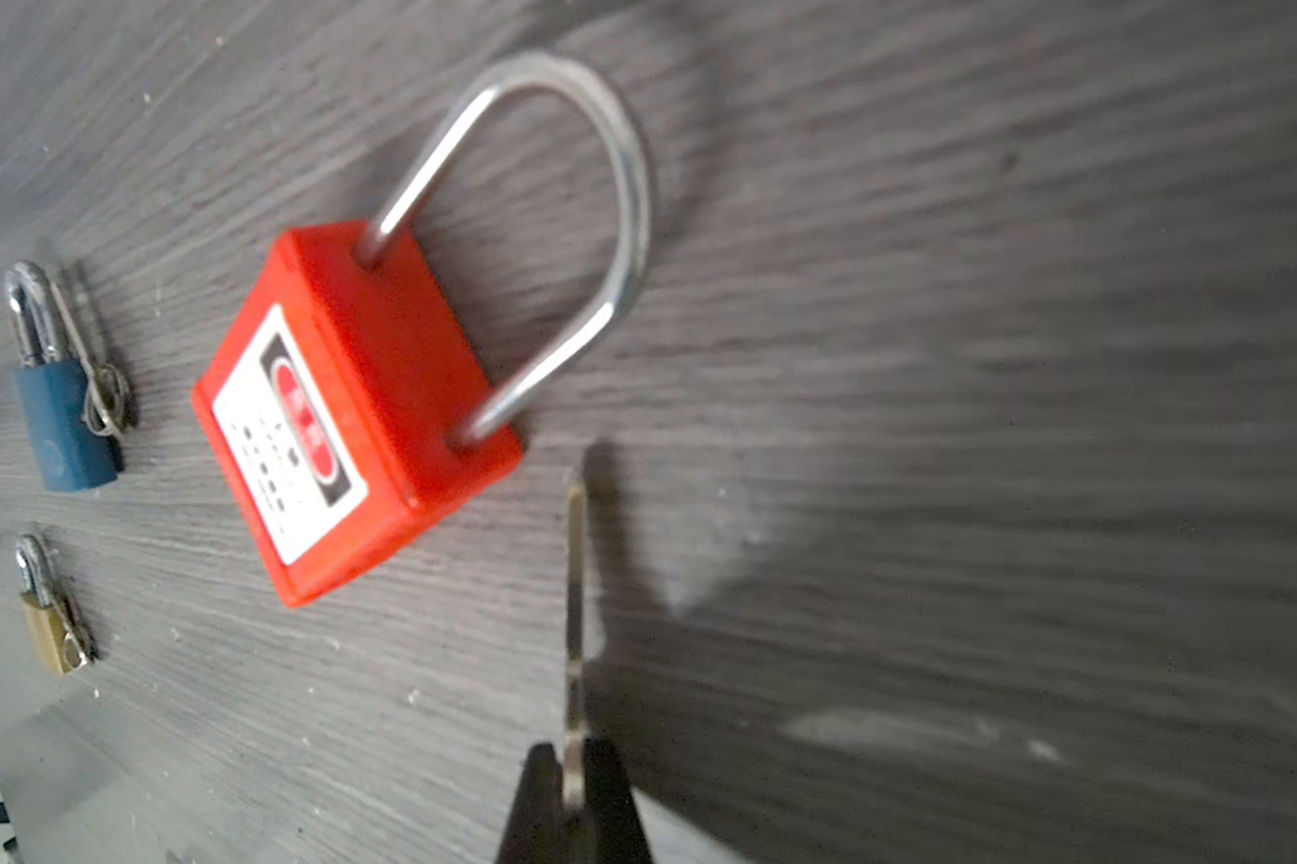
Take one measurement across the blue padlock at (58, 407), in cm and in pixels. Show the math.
Actual size ≈ 6.6 cm
Edge pixels: (12, 267), (86, 489)
Apparent size = sqrt((86 - 12)^2 + (489 - 267)^2) = 234 px
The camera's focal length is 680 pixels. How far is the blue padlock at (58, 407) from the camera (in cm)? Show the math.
Distance from the camera = focal length * actual size / apparent size = 680 * 6.6 / 234 = 19.2 cm
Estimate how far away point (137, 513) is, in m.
0.202
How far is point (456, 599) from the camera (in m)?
0.115
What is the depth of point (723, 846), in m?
0.090
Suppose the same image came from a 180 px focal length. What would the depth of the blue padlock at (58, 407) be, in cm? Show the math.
Distance from the camera = focal length * actual size / apparent size = 180 * 6.6 / 234 = 5.1 cm
